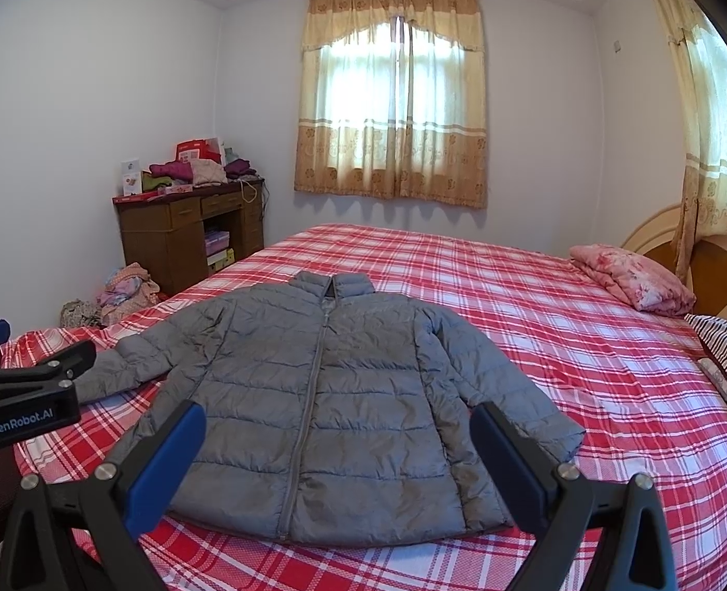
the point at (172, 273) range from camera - 67.2 inches
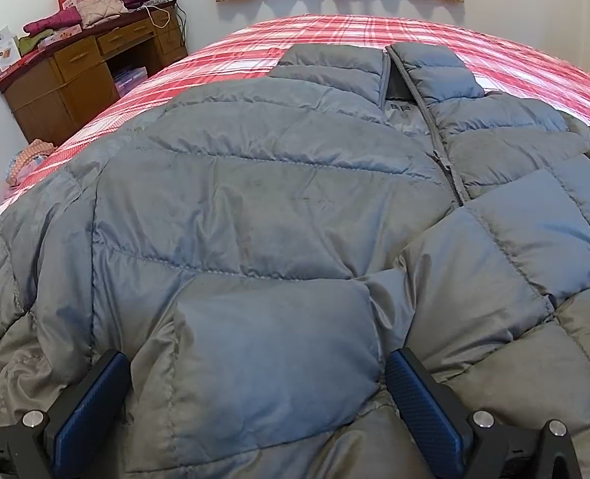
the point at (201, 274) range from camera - 4.2 inches
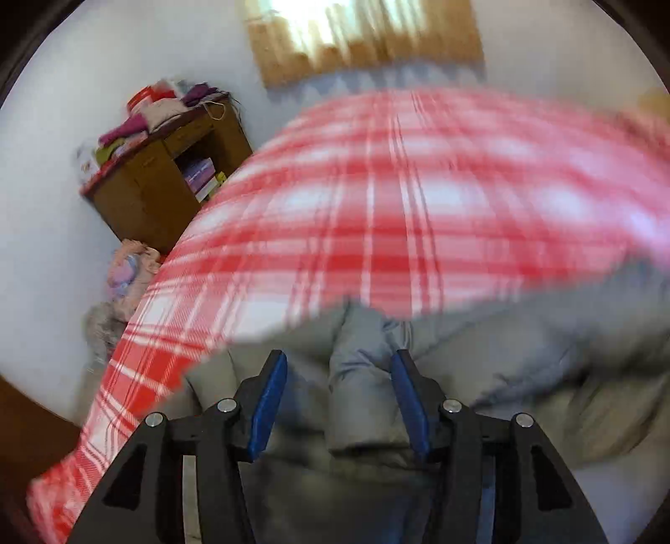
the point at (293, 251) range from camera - 9.4 inches
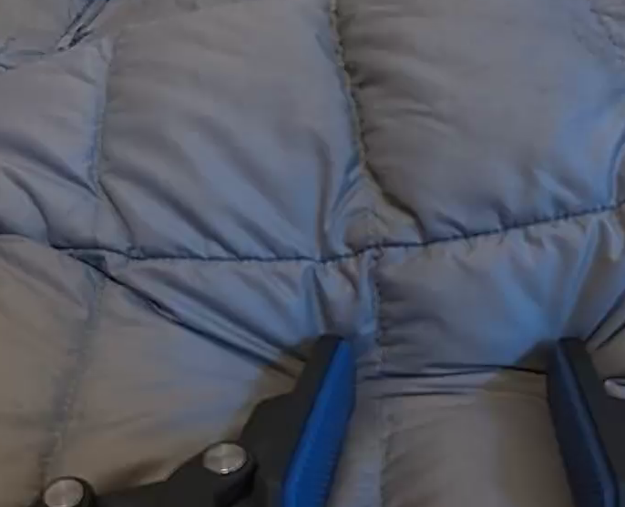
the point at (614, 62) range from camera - 4.3 inches
